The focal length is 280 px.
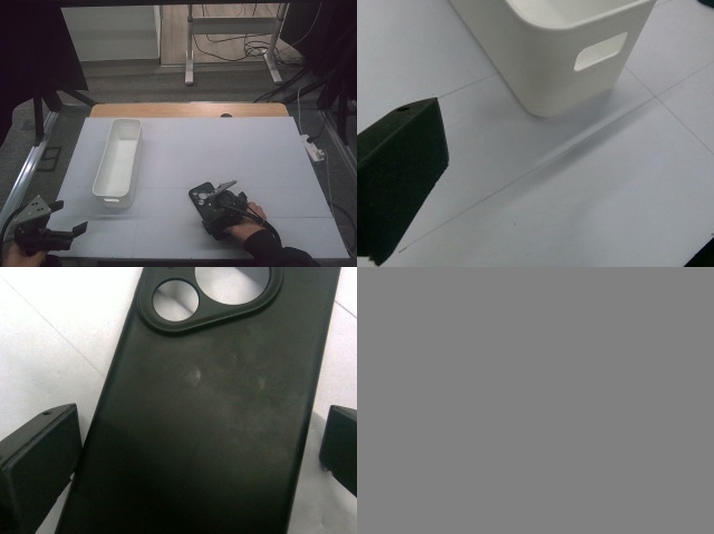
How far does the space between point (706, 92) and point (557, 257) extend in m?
0.19

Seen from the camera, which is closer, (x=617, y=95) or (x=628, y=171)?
(x=628, y=171)

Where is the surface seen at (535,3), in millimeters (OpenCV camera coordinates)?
(1, -134, 287)

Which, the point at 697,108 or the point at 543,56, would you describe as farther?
the point at 697,108

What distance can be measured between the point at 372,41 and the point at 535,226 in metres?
0.21

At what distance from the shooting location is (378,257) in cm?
6.7

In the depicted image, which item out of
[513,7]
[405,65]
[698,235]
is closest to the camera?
[513,7]

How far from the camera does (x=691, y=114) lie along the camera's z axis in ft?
0.74

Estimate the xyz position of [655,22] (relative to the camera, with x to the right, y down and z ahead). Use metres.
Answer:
(0.127, -0.119, 0.286)

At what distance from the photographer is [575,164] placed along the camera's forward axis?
20.1cm

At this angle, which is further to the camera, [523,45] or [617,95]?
[617,95]

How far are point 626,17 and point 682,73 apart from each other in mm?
129

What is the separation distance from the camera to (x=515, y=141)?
210 millimetres

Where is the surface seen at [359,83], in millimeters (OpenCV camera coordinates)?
(-137, -39, 233)

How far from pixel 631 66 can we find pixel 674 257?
0.536ft

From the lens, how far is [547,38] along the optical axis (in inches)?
5.55

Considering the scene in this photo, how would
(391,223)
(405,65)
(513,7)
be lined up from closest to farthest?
(391,223)
(513,7)
(405,65)

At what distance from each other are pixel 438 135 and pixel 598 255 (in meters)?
0.13

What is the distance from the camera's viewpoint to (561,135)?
213mm

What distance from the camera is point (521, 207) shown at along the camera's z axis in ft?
0.60

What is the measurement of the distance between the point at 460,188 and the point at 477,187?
1.1cm

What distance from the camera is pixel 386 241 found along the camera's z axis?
2.70 inches

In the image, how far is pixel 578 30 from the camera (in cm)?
14.0
